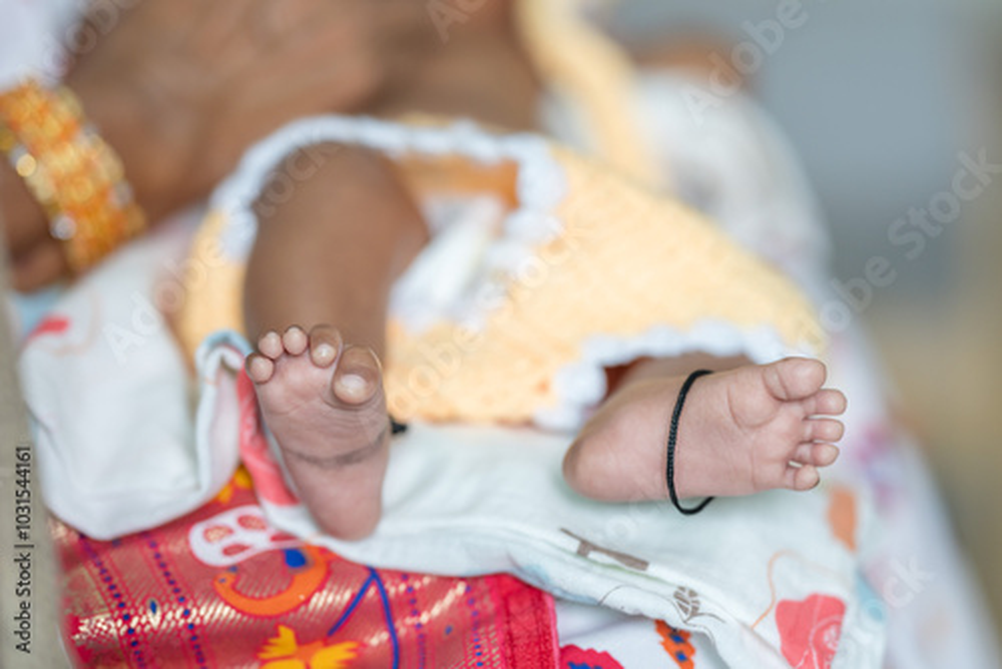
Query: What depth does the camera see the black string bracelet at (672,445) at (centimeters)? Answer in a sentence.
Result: The black string bracelet at (672,445) sits about 42 cm away.
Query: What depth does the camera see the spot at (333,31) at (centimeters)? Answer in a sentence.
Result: The spot at (333,31) sits about 60 cm away.
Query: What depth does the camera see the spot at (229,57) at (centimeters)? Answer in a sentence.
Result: The spot at (229,57) sits about 60 cm away.
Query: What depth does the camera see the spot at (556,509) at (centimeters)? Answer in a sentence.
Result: The spot at (556,509) sits about 45 cm away.
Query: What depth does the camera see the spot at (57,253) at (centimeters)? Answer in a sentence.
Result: The spot at (57,253) sits about 54 cm away.
